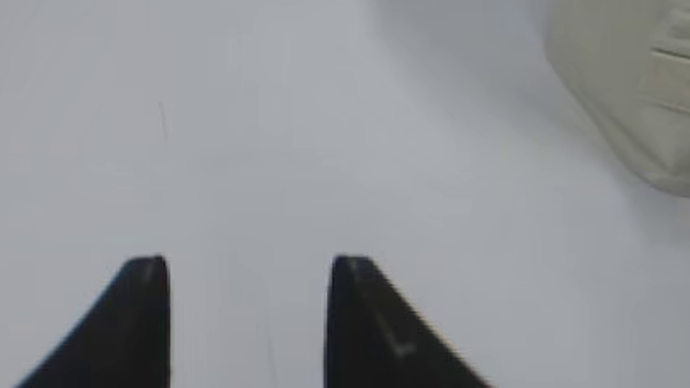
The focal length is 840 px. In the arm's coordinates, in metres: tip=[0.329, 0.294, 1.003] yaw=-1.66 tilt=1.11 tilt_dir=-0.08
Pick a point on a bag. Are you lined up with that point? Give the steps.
Bag: pixel (660, 39)
Spot straight below the gripper: below the picture
Gap right in the picture: about 0.184 m
Gap up in the picture: about 0.217 m
Picture right, in the arm's axes = (cos(yaw), sin(yaw)) = (cos(-1.66), sin(-1.66)) = (-0.089, -0.996)
Picture up, in the arm's axes = (-sin(yaw), cos(yaw)) = (0.996, -0.089)
Move = gap right * picture right + gap up * picture up = 0.184 * (-0.089, -0.996) + 0.217 * (0.996, -0.089) = (0.200, -0.203) m
Goal = tip + move = (0.329, 0.294) + (0.200, -0.203) = (0.529, 0.091) m
Length of the move = sqrt(0.200^2 + (-0.203)^2) = 0.285 m
Lined up (within 0.02 m)? 0.285 >= 0.02, so no
